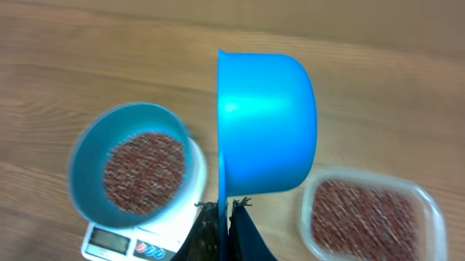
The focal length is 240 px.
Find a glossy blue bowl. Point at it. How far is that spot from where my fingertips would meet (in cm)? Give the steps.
Where the fingertips would meet: at (229, 215), depth: about 9.5 cm
Glossy blue bowl: at (136, 118), depth: about 35.3 cm
Forward = object depth - fingertip depth = 35.3 - 9.5 = 25.8 cm
Right of the fingertips: about -14.1 cm
Down from the fingertips: about -5.1 cm
Straight-line distance = sqrt(forward^2 + right^2 + down^2) = sqrt(25.8^2 + (-14.1)^2 + (-5.1)^2) = 29.8 cm
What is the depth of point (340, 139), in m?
0.391
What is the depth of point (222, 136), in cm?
8.7
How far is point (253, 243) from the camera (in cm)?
6.2
